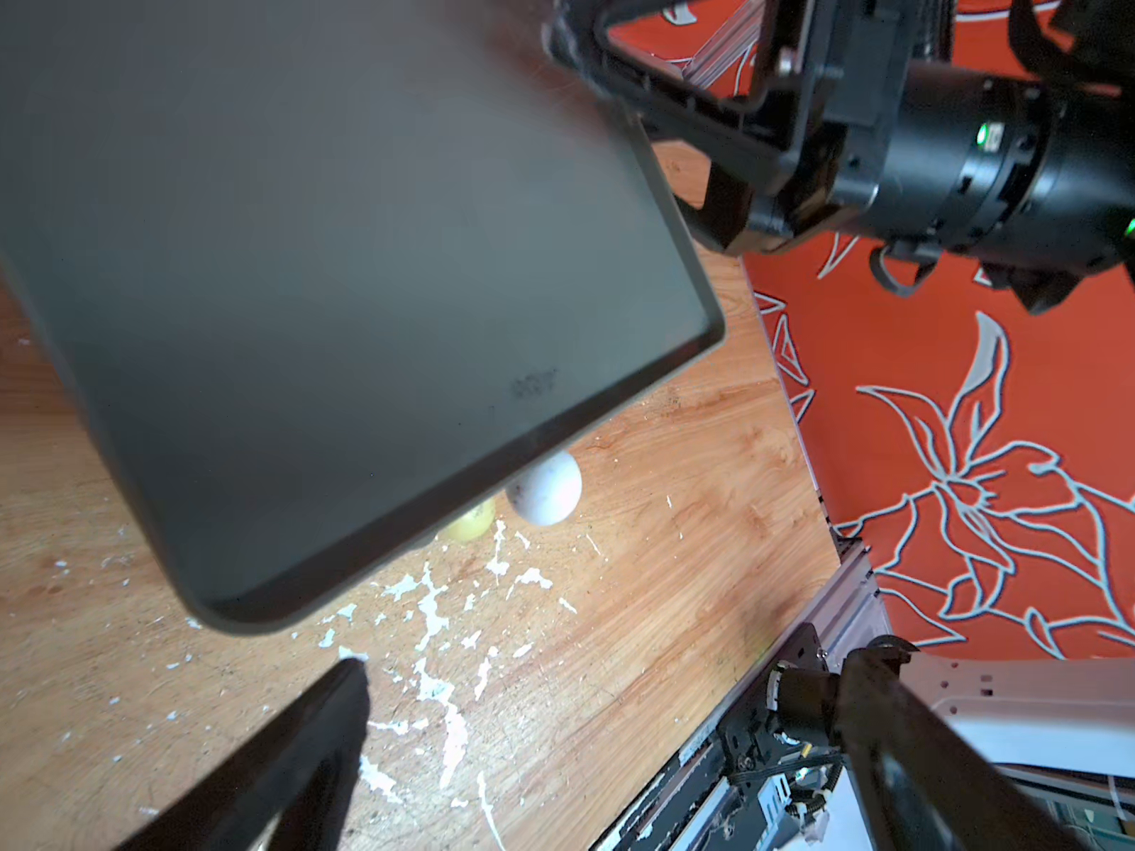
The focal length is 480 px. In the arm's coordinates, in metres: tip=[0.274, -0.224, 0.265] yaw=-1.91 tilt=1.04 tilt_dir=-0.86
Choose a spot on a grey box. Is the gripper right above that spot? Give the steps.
Grey box: pixel (286, 258)
Spot straight below the gripper: (325, 640)
Gap right in the picture ≈ -0.067 m
Gap up in the picture ≈ 0.085 m
Picture right, in the arm's axes = (cos(yaw), sin(yaw)) = (cos(-1.91), sin(-1.91)) = (-0.333, -0.943)
Picture up, in the arm's axes = (-sin(yaw), cos(yaw)) = (0.943, -0.333)
Move = gap right · picture right + gap up · picture up = -0.067 · (-0.333, -0.943) + 0.085 · (0.943, -0.333) = (0.102, 0.035) m
New position = tip + move = (0.274, -0.224) + (0.102, 0.035) = (0.376, -0.189) m
Distance to move = √(0.102² + 0.035²) = 0.108 m
Lined up (within 0.02 m)? 0.108 ≥ 0.02, so no
